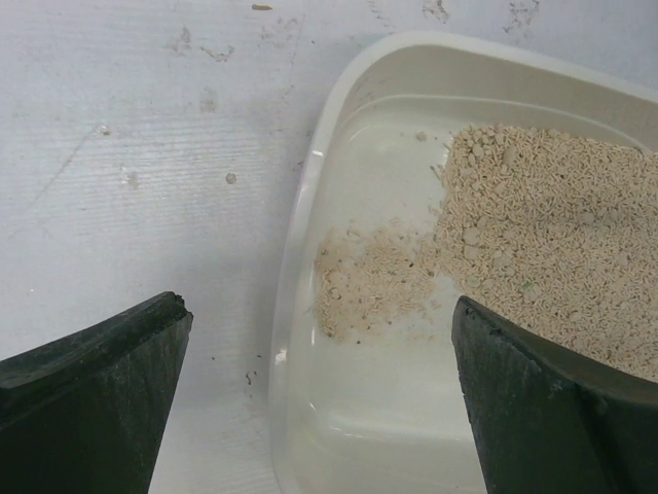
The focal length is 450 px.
1. Of point (5, 216) and point (129, 360), which lies nearer to the camera?
point (129, 360)
2. Where along the depth axis is point (179, 283), counting from the camera? Report lengths in centimetres. Digits only.
27.8
3. Find out if point (473, 246) is farther than 50 cm from the camera
Write 1 for yes and 0 for no.
0
